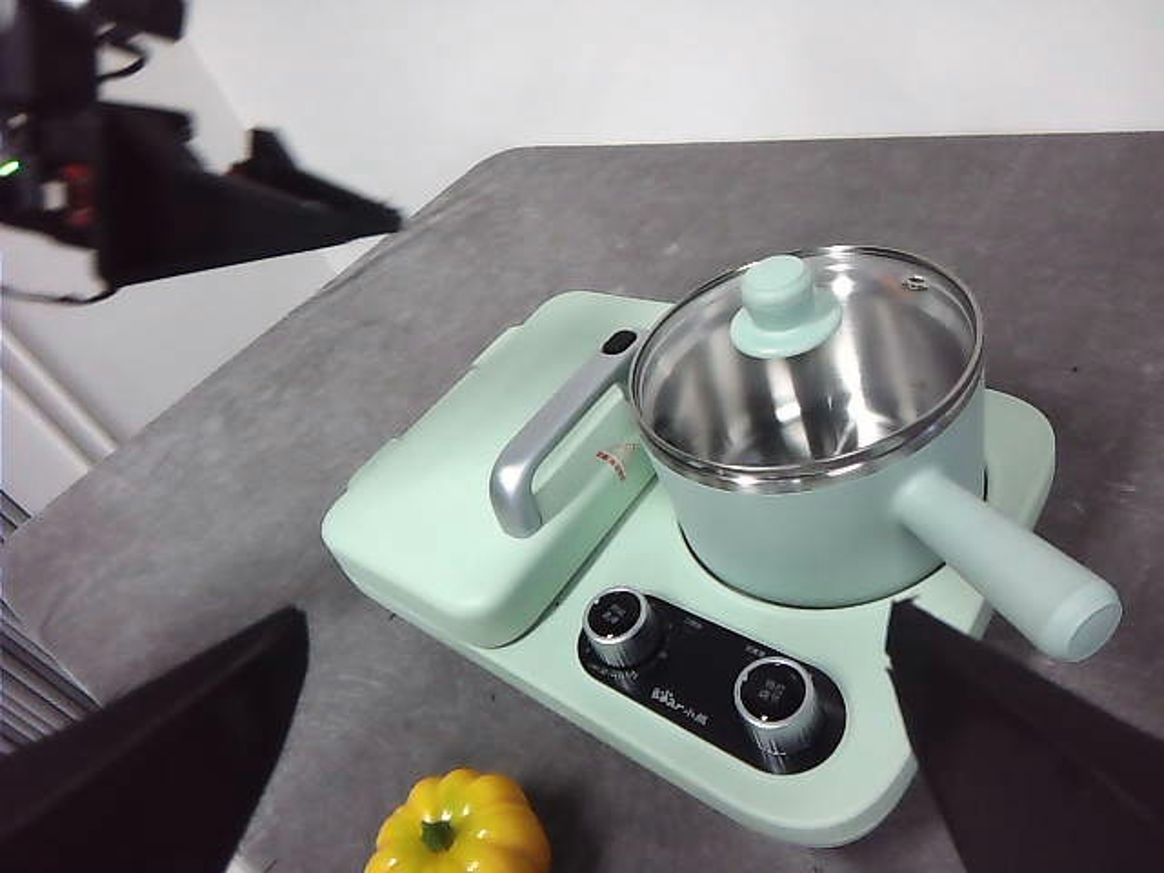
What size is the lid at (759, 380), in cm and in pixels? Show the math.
Real size ~ 15.3 cm
Opposite edges: (637, 414), (982, 321)
Size in the image = sqrt((982 - 637)**2 + (414 - 321)**2) = 357 px
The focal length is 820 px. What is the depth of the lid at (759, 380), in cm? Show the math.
Distance from the camera = focal length * real size / size in the image = 820 * 15.3 / 357 = 35.1 cm
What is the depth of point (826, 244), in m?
0.678
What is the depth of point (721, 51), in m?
0.821
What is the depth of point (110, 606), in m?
0.649
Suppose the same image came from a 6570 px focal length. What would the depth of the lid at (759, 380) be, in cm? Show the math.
Distance from the camera = focal length * real size / size in the image = 6570 * 15.3 / 357 = 281.6 cm
